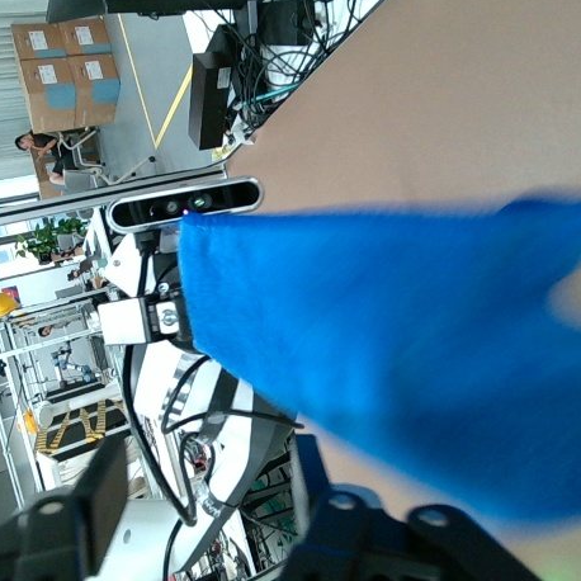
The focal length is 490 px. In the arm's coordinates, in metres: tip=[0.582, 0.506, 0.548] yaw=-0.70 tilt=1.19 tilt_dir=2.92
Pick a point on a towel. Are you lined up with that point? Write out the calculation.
Towel: pixel (405, 327)
Where the gripper would land, going straight down: (299, 422)
Offset right in the image ≈ 0.013 m
Offset up in the image ≈ 0.041 m
Image right, in the arm's axes = (cos(yaw), sin(yaw)) = (cos(-0.70), sin(-0.70)) = (0.765, -0.644)
Image up, in the arm's axes = (-sin(yaw), cos(yaw)) = (0.644, 0.765)
Move = offset right × image right + offset up × image up = 0.013 × (0.765, -0.644) + 0.041 × (0.644, 0.765) = (0.036, 0.023) m
Target = tip + move = (0.582, 0.506) + (0.036, 0.023) = (0.618, 0.529) m
Length of the move = √(0.036² + 0.023²) = 0.043 m
Lined up (within 0.02 m)? 0.043 ≥ 0.02, so no
